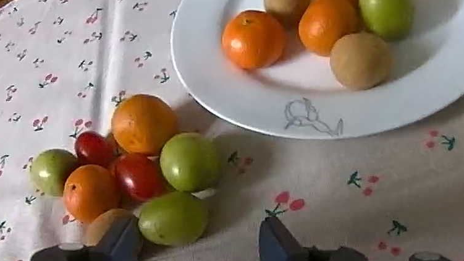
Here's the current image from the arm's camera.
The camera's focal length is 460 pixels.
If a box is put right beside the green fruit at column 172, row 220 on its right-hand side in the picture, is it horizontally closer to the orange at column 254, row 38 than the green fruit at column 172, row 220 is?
Yes.
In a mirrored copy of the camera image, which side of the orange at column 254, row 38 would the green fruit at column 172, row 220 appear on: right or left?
Right.
